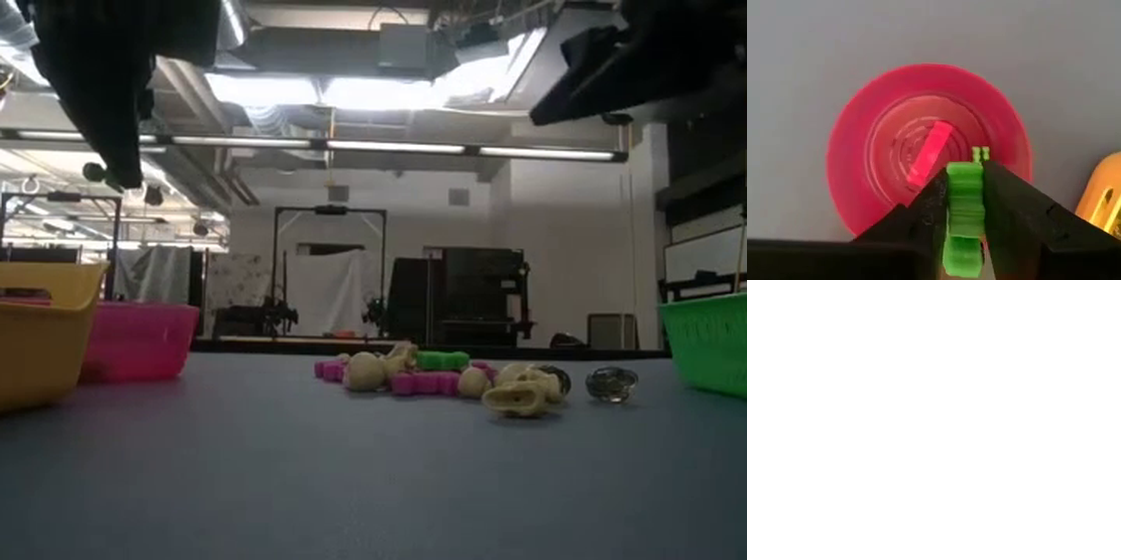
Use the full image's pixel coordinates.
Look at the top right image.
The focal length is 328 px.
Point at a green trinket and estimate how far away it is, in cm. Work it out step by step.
Position in the image: (964, 215)
Edges: (961, 277), (967, 162)
Apparent size = √((967 - 961)² + (277 - 162)²) = 115 px
True size ≈ 3.7 cm
Distance from the camera = focal length · true size / apparent size = 328 · 3.7 / 115 = 10.6 cm
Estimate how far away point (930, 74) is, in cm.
19.7
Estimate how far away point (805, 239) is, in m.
0.24
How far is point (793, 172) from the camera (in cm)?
23.5
